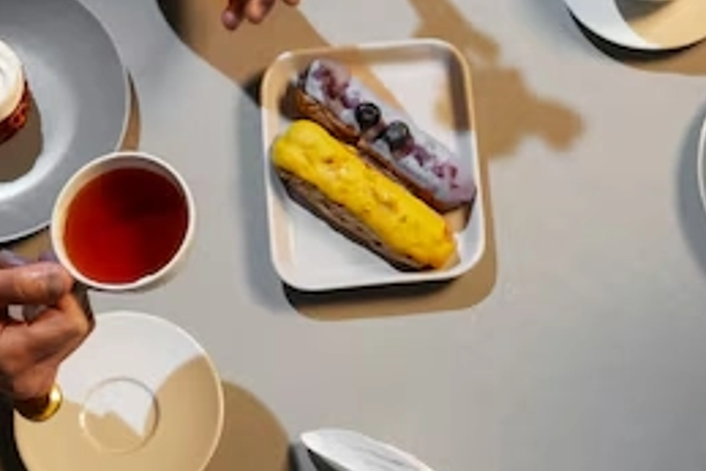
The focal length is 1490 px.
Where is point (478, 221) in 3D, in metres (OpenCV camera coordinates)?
(0.12, -0.01, 1.42)

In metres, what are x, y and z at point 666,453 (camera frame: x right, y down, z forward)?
(0.29, 0.20, 1.37)

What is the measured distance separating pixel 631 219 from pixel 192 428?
461 mm

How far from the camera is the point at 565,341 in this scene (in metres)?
1.40

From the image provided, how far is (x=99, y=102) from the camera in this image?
1502 millimetres

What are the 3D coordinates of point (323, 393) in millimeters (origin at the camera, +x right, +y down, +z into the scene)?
(-27, 146, 1406)

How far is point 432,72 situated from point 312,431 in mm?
383

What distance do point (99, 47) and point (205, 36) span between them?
0.11 m

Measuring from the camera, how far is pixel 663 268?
1424 mm

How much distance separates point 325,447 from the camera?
134 centimetres

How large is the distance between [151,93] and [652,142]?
0.51 metres

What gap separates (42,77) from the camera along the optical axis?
5.01 ft

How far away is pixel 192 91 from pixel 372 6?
20cm

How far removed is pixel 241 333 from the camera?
1.43m

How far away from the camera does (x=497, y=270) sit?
4.70ft

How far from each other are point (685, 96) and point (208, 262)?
1.65 feet

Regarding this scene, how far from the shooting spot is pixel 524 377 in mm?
1395

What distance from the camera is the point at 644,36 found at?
58.6 inches
